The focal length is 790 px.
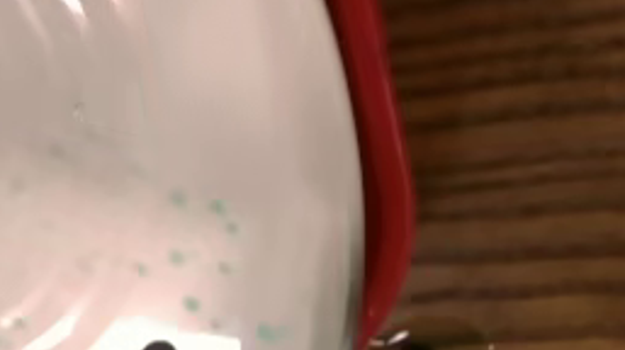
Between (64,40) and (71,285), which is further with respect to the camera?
(71,285)

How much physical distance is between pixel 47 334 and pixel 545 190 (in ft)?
0.29

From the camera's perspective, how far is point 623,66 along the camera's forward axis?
0.351ft

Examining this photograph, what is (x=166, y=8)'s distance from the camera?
0.359 feet

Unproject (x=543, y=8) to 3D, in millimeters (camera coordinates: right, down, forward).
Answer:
(31, -22, 105)

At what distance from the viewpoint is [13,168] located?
0.13 metres

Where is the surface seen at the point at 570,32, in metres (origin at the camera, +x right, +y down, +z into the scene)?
(0.035, -0.019, 0.106)

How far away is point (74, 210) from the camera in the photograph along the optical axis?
0.13 metres

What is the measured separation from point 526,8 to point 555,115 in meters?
0.02

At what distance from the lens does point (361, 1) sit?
0.11m

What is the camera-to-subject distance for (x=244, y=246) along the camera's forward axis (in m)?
0.12

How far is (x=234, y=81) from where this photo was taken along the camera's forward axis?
0.11 metres

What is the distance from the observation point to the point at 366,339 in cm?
13.1

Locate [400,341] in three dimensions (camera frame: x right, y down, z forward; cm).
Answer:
(1.5, 2.8, 14.0)

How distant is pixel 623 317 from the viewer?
127 mm

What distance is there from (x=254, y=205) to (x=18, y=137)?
40mm

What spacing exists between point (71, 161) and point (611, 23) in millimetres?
82

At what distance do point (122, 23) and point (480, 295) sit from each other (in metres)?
0.07
